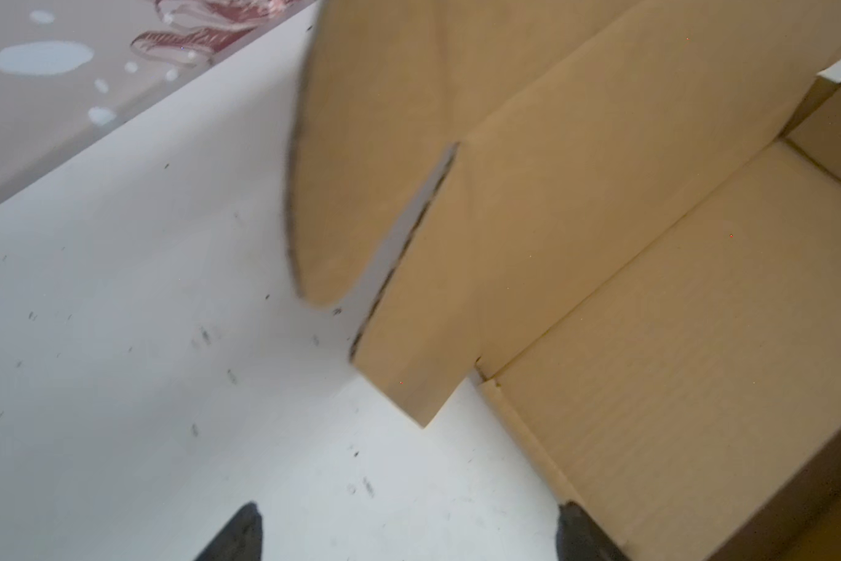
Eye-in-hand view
Would moving the gripper 50 cm in its pointing direction leave it still before the box near column 701, row 254? Reply YES or NO.
NO.
How much do the fingers need to go left or right to get in line with the box near column 701, row 254? Answer in centimeters. Number only. Use signs: + is left.
-19.7
